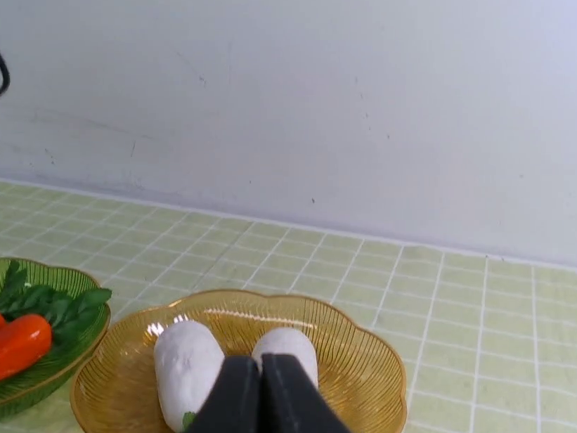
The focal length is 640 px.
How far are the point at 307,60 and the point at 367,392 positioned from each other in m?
0.409

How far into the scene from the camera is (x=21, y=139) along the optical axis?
3.063 feet

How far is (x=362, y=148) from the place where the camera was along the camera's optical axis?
77.7 cm

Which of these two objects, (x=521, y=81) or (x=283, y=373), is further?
(x=521, y=81)

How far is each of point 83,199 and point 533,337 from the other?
23.82 inches

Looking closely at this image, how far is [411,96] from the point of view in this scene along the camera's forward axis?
0.735 metres

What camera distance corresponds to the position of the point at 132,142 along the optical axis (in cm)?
87.7

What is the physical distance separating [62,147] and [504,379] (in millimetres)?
674

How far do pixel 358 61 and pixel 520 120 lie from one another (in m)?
0.185

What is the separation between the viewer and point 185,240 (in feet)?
2.573

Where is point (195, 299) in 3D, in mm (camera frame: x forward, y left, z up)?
(579, 85, -76)

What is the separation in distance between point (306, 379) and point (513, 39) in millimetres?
653

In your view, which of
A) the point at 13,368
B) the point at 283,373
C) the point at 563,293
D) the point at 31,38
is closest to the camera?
the point at 283,373

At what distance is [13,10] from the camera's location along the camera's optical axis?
847 millimetres

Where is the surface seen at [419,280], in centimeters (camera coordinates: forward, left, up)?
(70.9, -14.2, -7.0)

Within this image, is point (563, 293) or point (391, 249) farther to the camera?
point (391, 249)

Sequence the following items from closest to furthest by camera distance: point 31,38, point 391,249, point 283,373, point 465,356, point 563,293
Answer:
point 283,373 → point 465,356 → point 563,293 → point 391,249 → point 31,38

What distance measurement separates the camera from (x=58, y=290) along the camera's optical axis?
57.9 cm

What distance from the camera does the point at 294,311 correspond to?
572 millimetres

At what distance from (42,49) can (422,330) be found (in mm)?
622

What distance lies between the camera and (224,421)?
88 mm

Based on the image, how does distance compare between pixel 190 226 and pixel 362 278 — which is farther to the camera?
pixel 190 226

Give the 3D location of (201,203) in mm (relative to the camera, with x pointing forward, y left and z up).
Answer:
(882, 121, 18)
